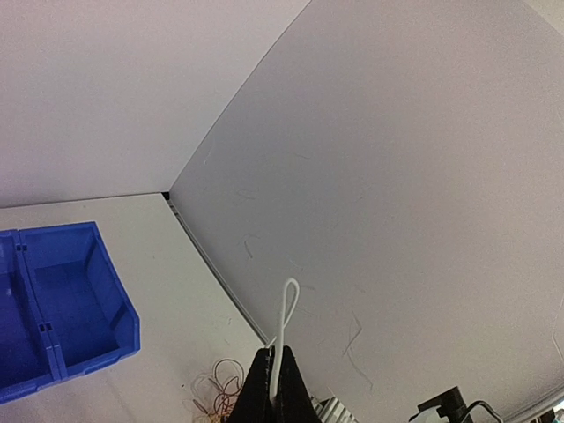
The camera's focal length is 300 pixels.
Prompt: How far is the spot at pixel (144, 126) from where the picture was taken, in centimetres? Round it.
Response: 61 centimetres

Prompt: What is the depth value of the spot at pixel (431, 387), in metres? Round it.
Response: 0.53 metres

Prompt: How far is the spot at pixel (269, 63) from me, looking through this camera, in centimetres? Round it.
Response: 66 centimetres

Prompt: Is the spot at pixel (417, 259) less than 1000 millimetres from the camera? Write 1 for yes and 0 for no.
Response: 1

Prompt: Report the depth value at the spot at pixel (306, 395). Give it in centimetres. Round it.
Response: 6 centimetres

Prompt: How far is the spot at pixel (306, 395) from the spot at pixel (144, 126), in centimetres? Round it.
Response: 65 centimetres

